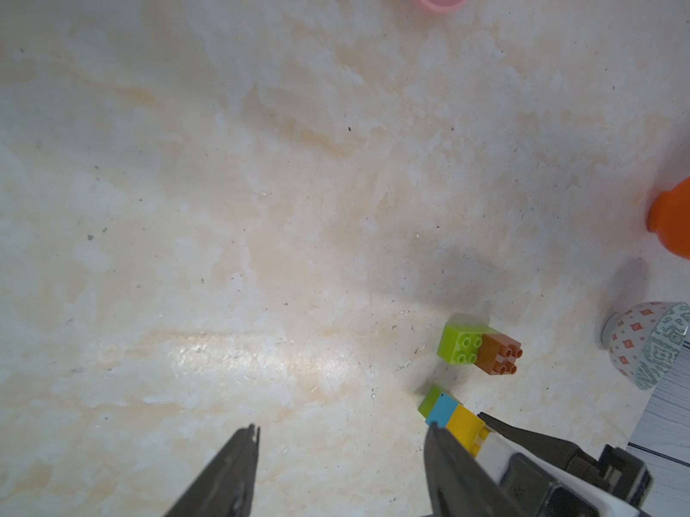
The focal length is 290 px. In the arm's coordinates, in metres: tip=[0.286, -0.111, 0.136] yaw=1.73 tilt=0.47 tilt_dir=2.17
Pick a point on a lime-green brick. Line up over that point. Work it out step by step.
Lime-green brick: at (461, 341)
Going straight down, the gripper lands at: (258, 301)
Offset right in the image ≈ 0.177 m
Offset up in the image ≈ -0.059 m
Image right, in the arm's axes = (cos(yaw), sin(yaw)) = (cos(1.73), sin(1.73)) = (-0.159, 0.987)
Image up, in the arm's axes = (-sin(yaw), cos(yaw)) = (-0.987, -0.159)
Move = offset right * image right + offset up * image up = 0.177 * (-0.159, 0.987) + (-0.059) * (-0.987, -0.159) = (0.030, 0.184) m
New position = tip + move = (0.286, -0.111) + (0.030, 0.184) = (0.316, 0.073) m
Length of the move = sqrt(0.030^2 + 0.184^2) = 0.186 m
Lined up before moving (within 0.02 m)? 0.186 >= 0.02, so no
